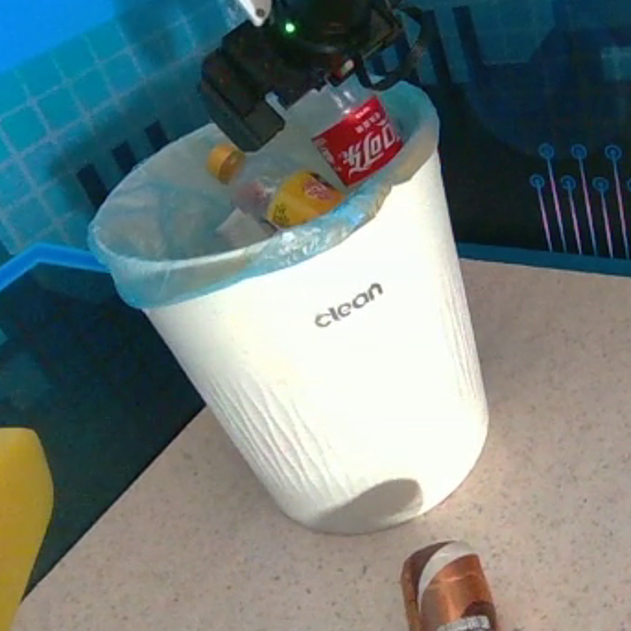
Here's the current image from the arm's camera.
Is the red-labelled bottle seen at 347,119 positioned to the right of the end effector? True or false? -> false
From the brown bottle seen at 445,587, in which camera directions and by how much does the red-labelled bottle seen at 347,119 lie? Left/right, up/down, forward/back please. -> left 65 mm, up 309 mm, forward 49 mm
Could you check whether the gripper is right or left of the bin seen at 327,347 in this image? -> right
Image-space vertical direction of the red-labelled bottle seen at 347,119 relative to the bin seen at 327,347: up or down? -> up
